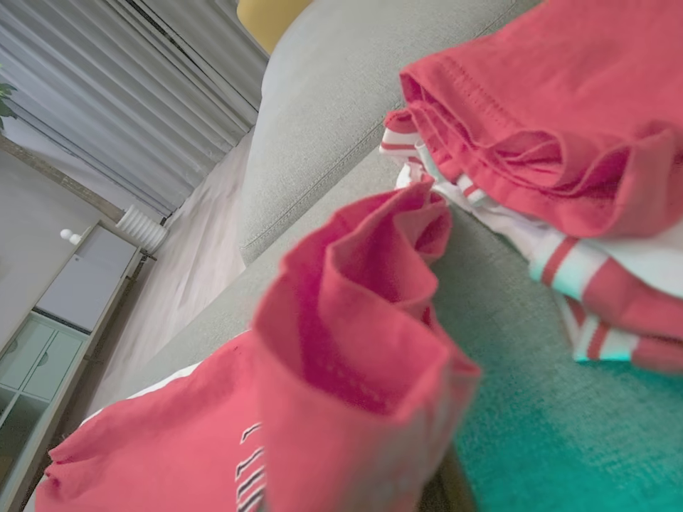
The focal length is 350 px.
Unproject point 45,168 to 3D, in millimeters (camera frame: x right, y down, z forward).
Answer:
(-2240, -657, 2803)

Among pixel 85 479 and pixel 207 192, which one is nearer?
pixel 85 479

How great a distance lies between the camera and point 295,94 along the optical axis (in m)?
0.701

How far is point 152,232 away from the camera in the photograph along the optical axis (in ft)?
10.210

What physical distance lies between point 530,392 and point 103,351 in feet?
9.454

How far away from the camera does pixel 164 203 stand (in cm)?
372.8

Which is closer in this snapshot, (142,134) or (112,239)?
(112,239)

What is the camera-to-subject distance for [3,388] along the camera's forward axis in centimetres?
162.8

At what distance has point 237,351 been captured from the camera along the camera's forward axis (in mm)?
170

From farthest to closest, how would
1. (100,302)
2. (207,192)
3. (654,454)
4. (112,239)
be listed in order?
1. (207,192)
2. (112,239)
3. (100,302)
4. (654,454)

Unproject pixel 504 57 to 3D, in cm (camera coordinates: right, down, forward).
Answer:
(6.3, -7.7, 13.7)

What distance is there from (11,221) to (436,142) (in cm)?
336.3

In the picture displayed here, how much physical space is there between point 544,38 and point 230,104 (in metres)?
3.581

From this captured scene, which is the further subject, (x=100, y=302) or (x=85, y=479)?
(x=100, y=302)

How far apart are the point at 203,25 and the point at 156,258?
1.905m

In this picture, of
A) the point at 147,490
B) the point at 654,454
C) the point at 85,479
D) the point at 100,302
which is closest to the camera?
the point at 654,454

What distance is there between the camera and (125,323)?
7.820 feet

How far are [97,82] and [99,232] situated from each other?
4.629ft

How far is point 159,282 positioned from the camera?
7.856 feet

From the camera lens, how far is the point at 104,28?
292.7cm

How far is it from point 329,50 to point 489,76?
714 millimetres

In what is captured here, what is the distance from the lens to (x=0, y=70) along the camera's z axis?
9.794ft

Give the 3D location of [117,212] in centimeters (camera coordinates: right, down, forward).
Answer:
(-186.5, -35.3, 306.9)
